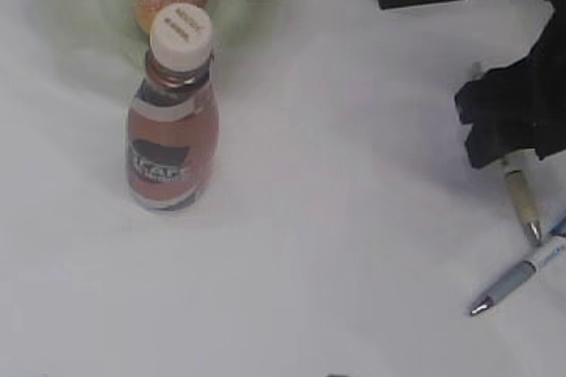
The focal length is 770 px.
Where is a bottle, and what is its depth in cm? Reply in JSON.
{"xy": [174, 108], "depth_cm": 42.6}
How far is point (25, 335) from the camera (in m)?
0.49
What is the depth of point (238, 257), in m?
0.52
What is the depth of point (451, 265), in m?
0.52
